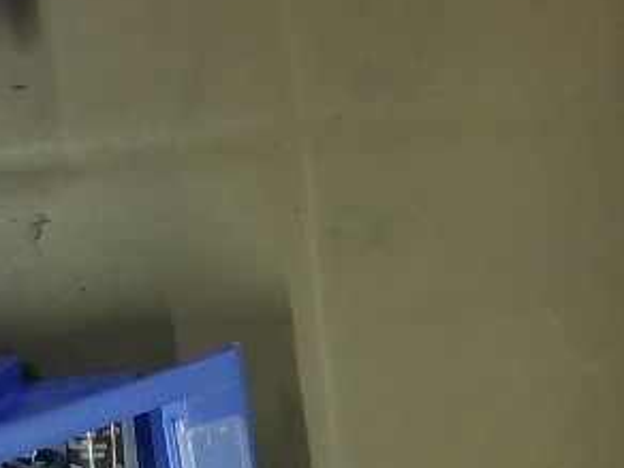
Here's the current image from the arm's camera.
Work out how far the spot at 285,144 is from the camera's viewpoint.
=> approximately 440 millimetres
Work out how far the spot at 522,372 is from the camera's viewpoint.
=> approximately 456 millimetres
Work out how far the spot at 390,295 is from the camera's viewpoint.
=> approximately 450 millimetres
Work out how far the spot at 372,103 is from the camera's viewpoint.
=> approximately 439 millimetres
